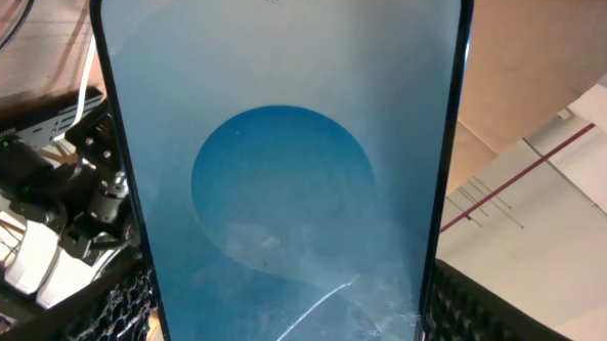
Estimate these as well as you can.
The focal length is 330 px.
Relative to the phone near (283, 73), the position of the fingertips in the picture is lower.
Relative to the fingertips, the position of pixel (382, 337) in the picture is lower.
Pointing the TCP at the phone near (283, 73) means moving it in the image up.
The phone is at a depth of 3 inches.
